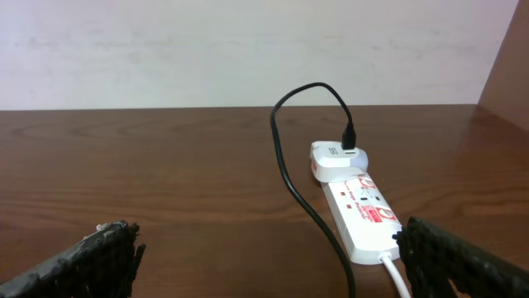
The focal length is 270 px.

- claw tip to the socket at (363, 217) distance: 23.4cm
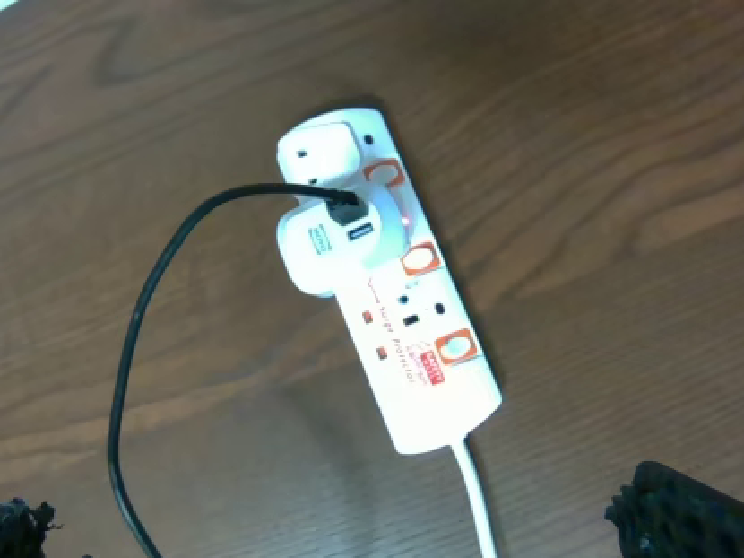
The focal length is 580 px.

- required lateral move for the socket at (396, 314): right
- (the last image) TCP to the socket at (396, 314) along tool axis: 23.0cm
